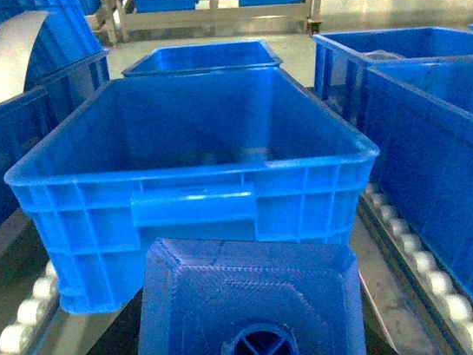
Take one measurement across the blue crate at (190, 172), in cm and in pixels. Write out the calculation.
True size ~ 30.9 cm
Endpoints: (33, 219), (349, 126)
Apparent size = sqrt((349 - 33)**2 + (219 - 126)**2) = 329 px
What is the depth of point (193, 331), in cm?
6.2
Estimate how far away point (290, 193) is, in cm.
29.1
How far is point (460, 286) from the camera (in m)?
0.37
